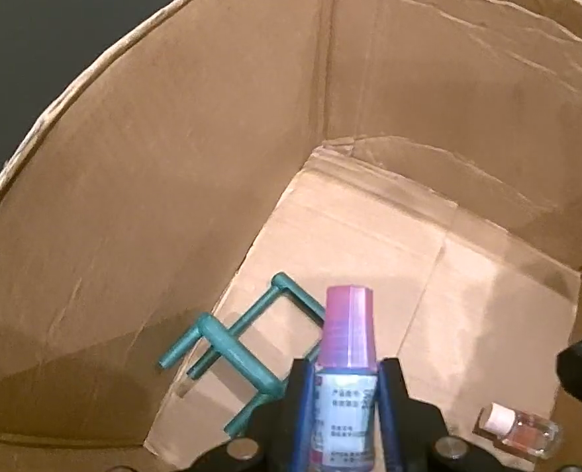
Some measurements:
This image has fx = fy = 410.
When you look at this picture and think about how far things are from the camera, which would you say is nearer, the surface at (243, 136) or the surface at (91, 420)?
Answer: the surface at (91, 420)
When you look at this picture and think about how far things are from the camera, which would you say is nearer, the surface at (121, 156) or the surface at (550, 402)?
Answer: the surface at (121, 156)
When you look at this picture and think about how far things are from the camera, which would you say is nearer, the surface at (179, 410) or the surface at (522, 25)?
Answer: the surface at (522, 25)
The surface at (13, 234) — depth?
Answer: 100 mm
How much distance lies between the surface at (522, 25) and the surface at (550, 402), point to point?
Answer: 265 mm
